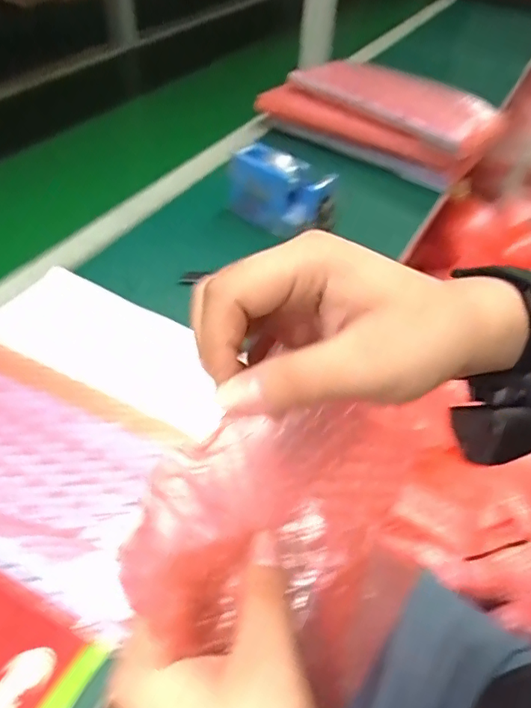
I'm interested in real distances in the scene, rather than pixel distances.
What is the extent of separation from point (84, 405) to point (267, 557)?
9.59 inches

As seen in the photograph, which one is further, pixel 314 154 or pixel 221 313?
pixel 314 154

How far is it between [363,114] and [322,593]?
711 millimetres

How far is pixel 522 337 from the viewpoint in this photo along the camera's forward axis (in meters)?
0.250

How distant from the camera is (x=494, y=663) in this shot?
0.428 m

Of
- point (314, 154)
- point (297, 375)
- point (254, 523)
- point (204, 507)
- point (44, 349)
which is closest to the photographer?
point (297, 375)

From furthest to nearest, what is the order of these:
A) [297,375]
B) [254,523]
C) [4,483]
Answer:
[4,483] > [254,523] > [297,375]

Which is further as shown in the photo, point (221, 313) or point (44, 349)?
point (44, 349)

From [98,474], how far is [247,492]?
0.186 meters

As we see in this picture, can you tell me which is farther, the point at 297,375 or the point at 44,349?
the point at 44,349

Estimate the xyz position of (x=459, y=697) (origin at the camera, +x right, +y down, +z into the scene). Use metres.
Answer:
(0.152, 0.269, 0.420)

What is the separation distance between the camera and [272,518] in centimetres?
26.0

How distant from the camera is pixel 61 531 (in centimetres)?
36.3

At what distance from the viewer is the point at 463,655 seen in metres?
0.432

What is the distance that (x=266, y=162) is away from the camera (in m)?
0.620

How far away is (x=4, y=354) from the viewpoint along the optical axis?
0.473 meters

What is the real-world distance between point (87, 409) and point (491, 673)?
0.384 metres

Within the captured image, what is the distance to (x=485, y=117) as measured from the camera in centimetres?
76.4

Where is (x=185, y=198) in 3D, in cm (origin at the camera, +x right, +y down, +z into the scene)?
(-10.2, -19.7, 68.3)

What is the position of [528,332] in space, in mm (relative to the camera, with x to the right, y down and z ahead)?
(123, -10, 251)

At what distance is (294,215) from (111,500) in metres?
0.387

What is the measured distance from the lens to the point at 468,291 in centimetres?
24.6

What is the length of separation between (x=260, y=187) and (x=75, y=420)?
1.154 ft
